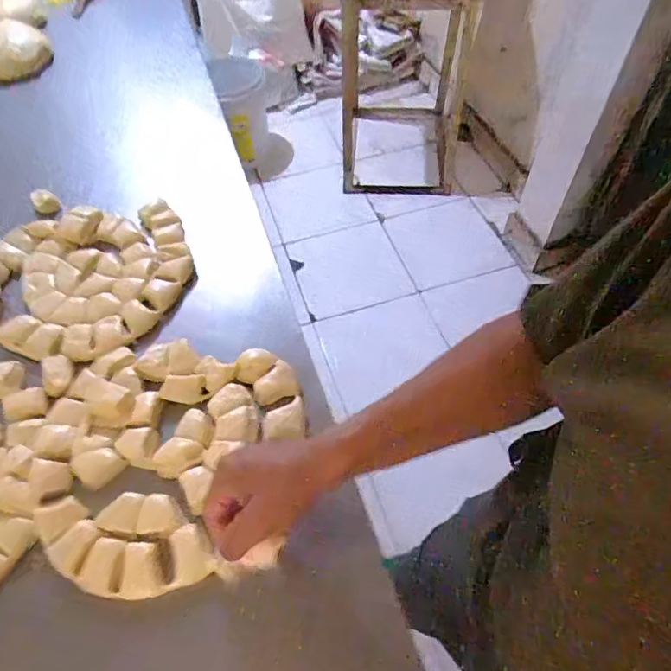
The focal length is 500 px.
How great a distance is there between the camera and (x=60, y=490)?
0.55 metres

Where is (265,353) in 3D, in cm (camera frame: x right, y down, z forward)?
(-8.8, 2.2, 62.7)

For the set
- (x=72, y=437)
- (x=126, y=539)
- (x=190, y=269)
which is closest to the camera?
(x=126, y=539)

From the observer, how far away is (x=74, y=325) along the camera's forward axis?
26.73 inches

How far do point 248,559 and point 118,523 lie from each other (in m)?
0.18

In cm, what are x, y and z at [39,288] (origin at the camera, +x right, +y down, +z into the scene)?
(-43.5, -6.9, 73.3)

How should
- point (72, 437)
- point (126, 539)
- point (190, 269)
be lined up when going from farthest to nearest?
point (190, 269)
point (72, 437)
point (126, 539)

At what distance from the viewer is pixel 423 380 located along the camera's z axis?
447mm

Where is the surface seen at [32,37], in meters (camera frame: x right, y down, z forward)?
(-0.647, -0.636, 1.067)

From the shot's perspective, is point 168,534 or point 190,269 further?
point 190,269

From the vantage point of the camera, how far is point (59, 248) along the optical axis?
776 millimetres

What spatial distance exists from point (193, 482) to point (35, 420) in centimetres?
22.0

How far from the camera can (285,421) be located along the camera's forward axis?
578 millimetres

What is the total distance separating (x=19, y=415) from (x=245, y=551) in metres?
0.37

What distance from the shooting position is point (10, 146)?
1102 mm

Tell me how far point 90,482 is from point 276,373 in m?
0.24

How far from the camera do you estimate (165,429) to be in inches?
24.00

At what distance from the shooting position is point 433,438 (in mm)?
448

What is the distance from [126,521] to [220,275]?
0.98m

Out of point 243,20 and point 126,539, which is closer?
point 126,539

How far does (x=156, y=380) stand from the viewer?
0.63 metres

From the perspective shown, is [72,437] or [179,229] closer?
[72,437]

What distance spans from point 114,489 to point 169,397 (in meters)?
0.12
